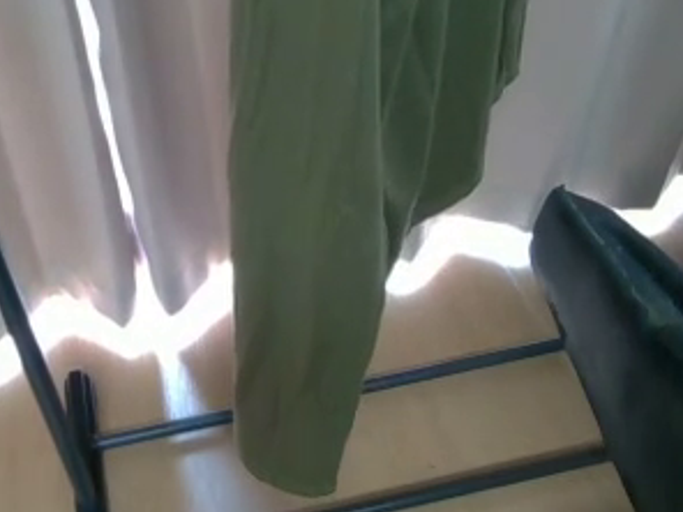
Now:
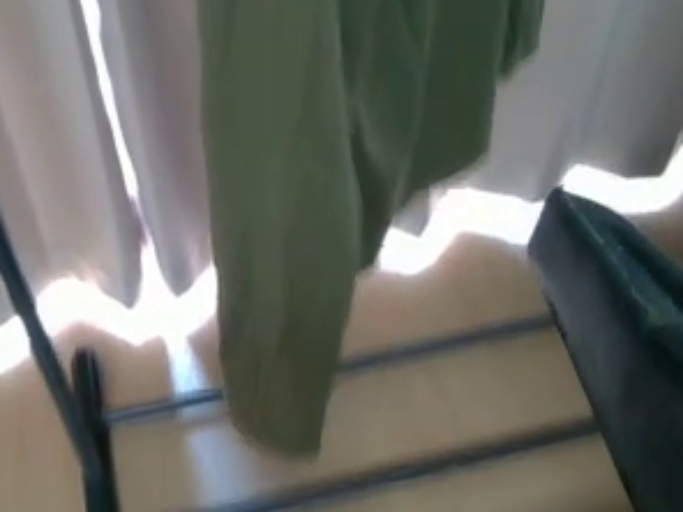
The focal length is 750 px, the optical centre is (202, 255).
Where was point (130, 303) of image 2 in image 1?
[123, 321]
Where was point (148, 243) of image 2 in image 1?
[142, 259]
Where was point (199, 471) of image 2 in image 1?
[192, 498]
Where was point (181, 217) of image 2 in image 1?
[174, 234]
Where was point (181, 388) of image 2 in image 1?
[175, 411]
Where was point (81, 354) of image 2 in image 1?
[75, 373]
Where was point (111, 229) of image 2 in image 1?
[106, 245]
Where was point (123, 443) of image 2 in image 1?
[115, 468]
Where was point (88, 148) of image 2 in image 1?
[86, 171]
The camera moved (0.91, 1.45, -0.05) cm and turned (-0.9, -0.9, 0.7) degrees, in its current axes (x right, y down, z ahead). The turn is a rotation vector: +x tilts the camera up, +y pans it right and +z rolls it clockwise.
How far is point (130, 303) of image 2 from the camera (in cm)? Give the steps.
Match in image 1: (123, 321)
Lens distortion: small
With the camera's turn undone = (123, 321) rotated by (0.9, 0.9, -0.7) degrees = (136, 310)
Shift in y = 310 - 303 = 7 px, too small to triangulate
Depth by eye ≈ 107.2 cm
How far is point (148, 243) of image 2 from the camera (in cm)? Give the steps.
Match in image 1: (142, 259)
Lens distortion: small
With the camera's turn undone = (142, 259) rotated by (0.9, 0.9, -0.7) degrees = (154, 248)
Shift in x = 154 - 148 = 6 px, too small to triangulate
Depth by eye ≈ 100.9 cm
